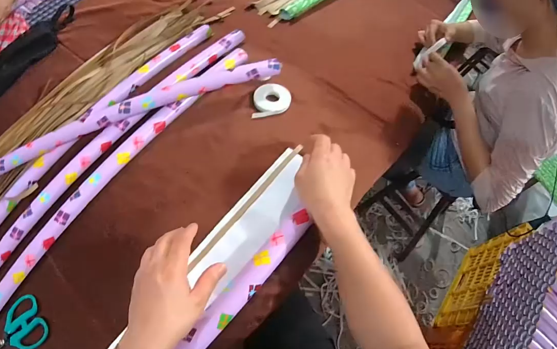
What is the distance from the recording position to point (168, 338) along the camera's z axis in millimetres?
246

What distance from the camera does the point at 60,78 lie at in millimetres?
551

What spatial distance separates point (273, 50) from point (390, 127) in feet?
0.907

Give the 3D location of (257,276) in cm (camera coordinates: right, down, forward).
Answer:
(-2.5, 12.7, 37.8)

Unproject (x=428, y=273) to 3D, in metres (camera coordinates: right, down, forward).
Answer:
(0.676, 0.403, 1.221)

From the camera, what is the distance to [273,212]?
0.444 m

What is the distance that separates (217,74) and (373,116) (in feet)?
0.930

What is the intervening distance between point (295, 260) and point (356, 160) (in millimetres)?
213

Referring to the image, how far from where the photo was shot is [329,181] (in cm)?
40.4

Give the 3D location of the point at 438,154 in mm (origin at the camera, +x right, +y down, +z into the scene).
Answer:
(438, -67, 776)

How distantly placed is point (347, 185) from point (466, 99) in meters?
0.351

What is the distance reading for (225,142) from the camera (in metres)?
0.503

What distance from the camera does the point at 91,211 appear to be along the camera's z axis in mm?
411

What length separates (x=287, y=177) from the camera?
0.469 metres

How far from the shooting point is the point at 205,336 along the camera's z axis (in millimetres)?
335

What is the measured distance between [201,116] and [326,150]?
0.233 metres

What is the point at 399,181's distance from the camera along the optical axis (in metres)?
1.174

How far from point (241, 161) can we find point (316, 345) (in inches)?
13.49
